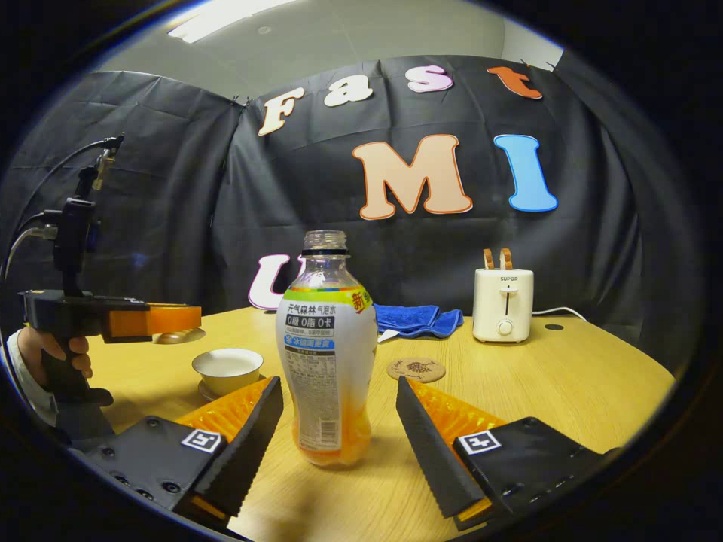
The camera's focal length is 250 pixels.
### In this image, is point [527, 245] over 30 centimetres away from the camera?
yes

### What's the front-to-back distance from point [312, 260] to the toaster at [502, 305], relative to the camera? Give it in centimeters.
I'd say 31.7 centimetres.

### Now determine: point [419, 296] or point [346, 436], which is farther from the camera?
Point [419, 296] lies farther out.

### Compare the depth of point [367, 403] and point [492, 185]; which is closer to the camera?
Point [367, 403].

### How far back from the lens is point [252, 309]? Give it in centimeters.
Close to 91.0 centimetres.

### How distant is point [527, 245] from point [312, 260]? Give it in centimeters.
roughly 78.6 centimetres

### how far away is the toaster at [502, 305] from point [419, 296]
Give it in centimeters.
They're about 38.7 centimetres apart.

